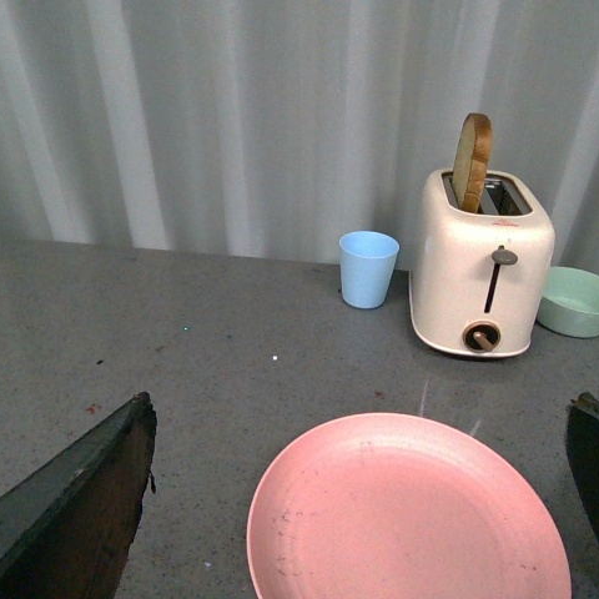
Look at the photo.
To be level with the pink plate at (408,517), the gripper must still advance 0.18 m.
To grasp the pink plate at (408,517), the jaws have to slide right.
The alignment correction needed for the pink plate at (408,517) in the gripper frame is 0.07 m right and 0.27 m down.
